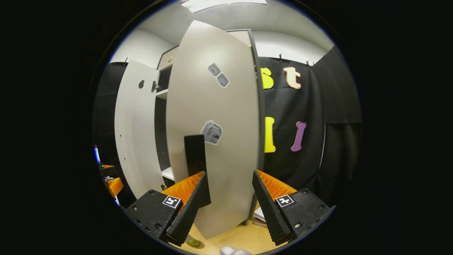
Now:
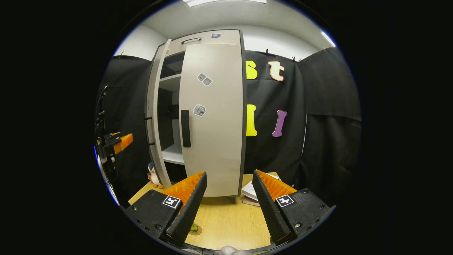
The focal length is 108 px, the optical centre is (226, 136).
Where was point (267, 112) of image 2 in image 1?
[286, 125]
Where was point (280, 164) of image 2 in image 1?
[298, 179]
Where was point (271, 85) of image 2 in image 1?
[289, 94]
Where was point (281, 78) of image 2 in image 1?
[299, 85]
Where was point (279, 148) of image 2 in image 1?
[297, 163]
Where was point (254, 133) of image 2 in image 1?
[273, 149]
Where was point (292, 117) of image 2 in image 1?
[311, 129]
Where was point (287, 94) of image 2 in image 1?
[305, 103]
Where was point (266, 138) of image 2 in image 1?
[284, 153]
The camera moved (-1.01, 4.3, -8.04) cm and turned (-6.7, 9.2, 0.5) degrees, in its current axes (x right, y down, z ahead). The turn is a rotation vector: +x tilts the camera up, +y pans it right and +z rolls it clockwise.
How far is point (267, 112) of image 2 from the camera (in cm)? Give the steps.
Same point in image 1: (286, 125)
Lens distortion: too large to triangulate
Depth by eye ≈ 91.6 cm
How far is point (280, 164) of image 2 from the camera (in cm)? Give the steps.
Same point in image 1: (298, 179)
Lens distortion: too large to triangulate
Depth by eye ≈ 105.5 cm
